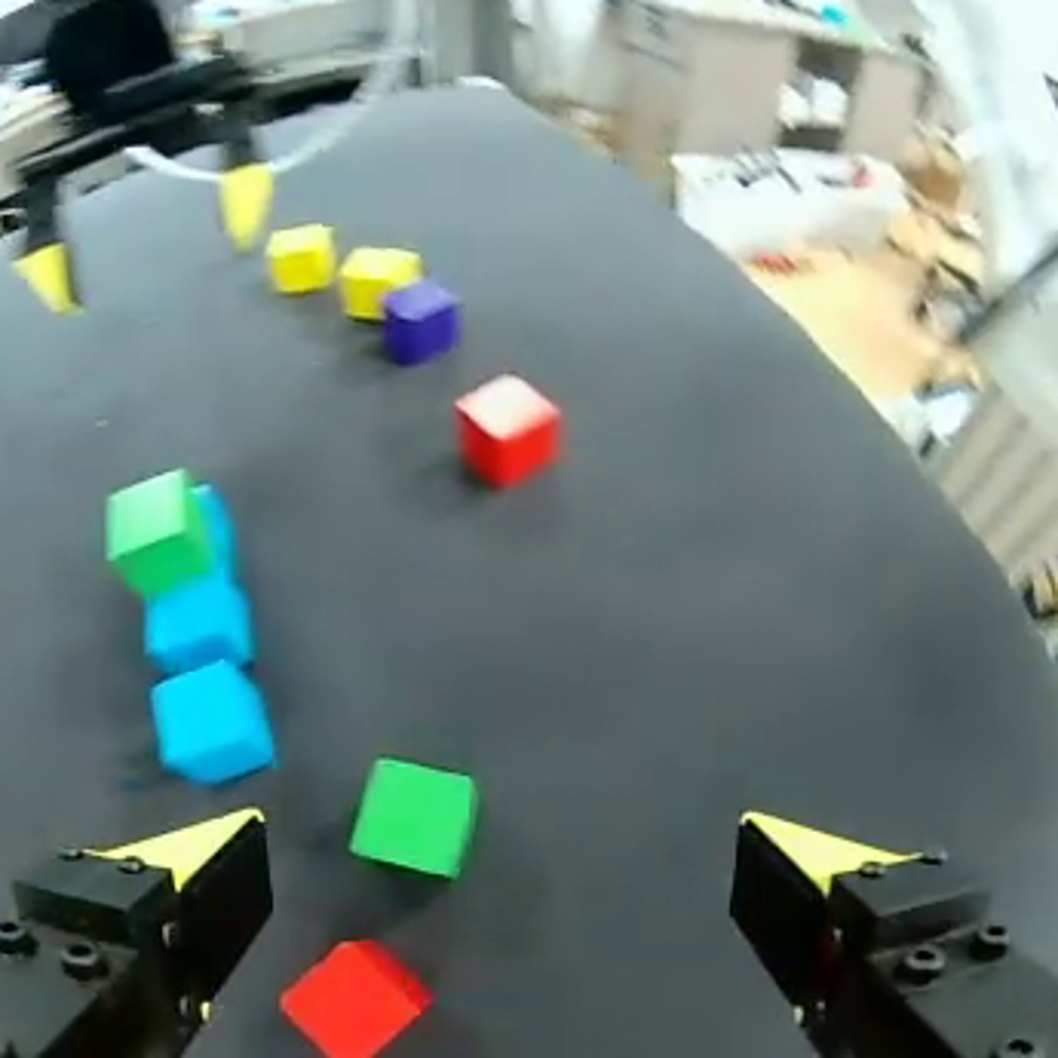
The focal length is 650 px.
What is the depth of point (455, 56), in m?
2.14
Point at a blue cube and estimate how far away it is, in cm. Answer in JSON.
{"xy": [213, 728], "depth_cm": 19.3}
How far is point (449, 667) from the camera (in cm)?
23.4
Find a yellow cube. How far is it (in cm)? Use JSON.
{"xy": [378, 268], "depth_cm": 31.7}
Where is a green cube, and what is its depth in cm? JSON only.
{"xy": [418, 811], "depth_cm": 18.0}
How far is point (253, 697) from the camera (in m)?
0.22
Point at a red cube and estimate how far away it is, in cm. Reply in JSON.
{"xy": [507, 421], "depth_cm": 25.5}
